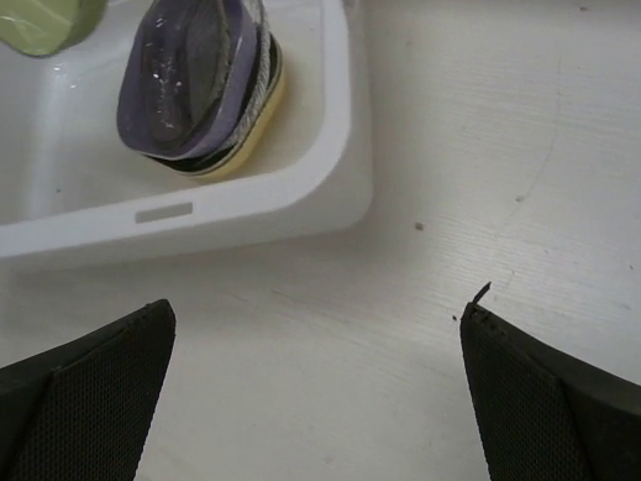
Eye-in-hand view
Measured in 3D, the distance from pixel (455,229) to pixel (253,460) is 0.229 m.
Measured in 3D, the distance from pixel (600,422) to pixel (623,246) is 0.287 m.
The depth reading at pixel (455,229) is 0.351 m.
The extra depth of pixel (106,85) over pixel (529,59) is 0.165 m.
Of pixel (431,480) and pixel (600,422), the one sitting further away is pixel (431,480).
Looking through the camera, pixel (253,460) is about 0.359 m away.
